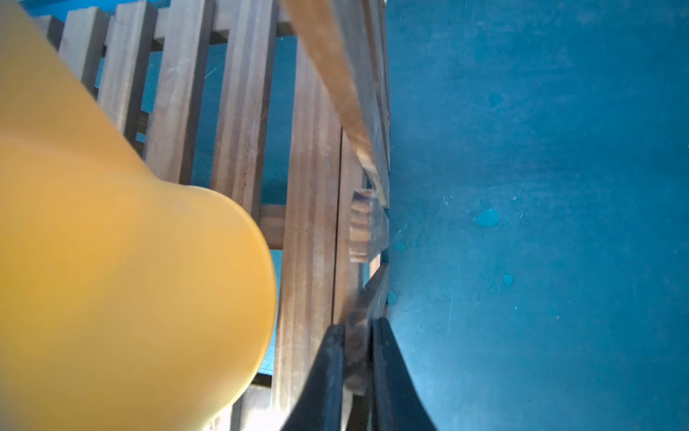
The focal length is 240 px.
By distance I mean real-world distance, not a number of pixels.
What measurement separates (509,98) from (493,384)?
248mm

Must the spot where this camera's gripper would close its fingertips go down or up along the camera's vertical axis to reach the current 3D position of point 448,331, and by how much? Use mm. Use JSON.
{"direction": "down", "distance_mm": 55}

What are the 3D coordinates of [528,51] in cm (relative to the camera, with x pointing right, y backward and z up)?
(18.7, -24.3, 14.7)

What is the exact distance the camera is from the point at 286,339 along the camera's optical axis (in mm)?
99

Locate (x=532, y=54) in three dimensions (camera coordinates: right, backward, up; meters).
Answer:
(0.190, -0.242, 0.143)

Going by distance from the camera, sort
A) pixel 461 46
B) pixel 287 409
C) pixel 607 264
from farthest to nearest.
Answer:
pixel 461 46 → pixel 607 264 → pixel 287 409

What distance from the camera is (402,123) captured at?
25.7cm

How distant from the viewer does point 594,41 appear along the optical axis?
232 mm

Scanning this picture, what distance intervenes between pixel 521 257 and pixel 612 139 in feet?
0.42

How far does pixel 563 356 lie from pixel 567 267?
0.226 ft

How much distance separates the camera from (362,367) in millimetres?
71

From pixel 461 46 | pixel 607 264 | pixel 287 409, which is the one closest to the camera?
pixel 287 409

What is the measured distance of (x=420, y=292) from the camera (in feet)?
0.76

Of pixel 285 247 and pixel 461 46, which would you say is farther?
pixel 461 46

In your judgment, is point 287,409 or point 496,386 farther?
point 496,386

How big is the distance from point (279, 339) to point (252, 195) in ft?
0.20

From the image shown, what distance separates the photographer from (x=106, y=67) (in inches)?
5.65

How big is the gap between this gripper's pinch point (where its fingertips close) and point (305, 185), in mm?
66

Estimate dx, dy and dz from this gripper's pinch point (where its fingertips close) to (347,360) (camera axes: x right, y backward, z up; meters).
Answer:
(-0.004, 0.022, 0.008)

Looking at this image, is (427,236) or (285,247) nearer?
(285,247)

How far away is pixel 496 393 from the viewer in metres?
0.21

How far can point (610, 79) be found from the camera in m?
0.23

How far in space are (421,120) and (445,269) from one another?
143 mm

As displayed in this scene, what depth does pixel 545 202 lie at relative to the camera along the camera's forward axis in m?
0.22

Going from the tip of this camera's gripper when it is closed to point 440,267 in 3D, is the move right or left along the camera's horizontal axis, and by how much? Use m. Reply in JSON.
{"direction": "right", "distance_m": 0.087}

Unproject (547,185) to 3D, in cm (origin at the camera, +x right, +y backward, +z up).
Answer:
(18.8, -22.2, 1.9)

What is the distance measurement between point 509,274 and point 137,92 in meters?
0.31
